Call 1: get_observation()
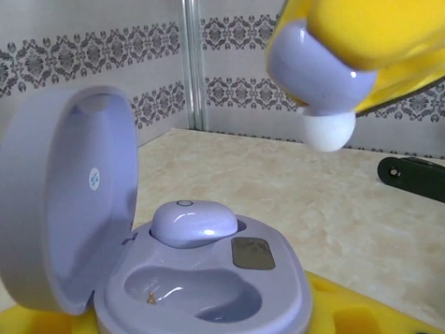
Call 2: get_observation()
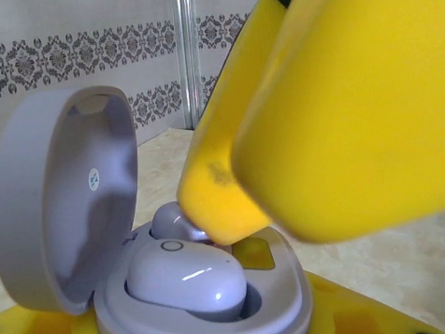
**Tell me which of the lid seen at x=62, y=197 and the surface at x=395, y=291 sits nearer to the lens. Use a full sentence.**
Of the two, the lid seen at x=62, y=197 and the surface at x=395, y=291, the one nearest the camera is the lid seen at x=62, y=197.

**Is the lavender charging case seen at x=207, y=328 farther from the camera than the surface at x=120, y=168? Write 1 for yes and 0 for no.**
0

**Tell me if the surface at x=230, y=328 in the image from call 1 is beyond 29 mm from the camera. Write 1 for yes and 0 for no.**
1

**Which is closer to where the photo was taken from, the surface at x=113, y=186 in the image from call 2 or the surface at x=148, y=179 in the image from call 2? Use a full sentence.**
Between the surface at x=148, y=179 in the image from call 2 and the surface at x=113, y=186 in the image from call 2, the nearer to the camera turns out to be the surface at x=113, y=186 in the image from call 2.

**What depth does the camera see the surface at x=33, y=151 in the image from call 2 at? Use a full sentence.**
The distance from the camera to the surface at x=33, y=151 in the image from call 2 is 52 mm.

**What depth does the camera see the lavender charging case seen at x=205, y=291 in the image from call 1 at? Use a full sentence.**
The lavender charging case seen at x=205, y=291 in the image from call 1 is at a depth of 72 mm.

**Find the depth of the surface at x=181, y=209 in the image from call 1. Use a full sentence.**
The range from the camera to the surface at x=181, y=209 in the image from call 1 is 88 mm.

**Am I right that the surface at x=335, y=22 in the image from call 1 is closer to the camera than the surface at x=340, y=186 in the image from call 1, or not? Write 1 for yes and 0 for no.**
1

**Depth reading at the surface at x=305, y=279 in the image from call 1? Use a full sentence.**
Measured from the camera, the surface at x=305, y=279 in the image from call 1 is 73 mm away.

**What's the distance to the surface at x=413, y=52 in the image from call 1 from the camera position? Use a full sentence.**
The surface at x=413, y=52 in the image from call 1 sits 67 mm from the camera.

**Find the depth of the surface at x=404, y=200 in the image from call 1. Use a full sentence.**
From where the picture was taken, the surface at x=404, y=200 in the image from call 1 is about 513 mm away.

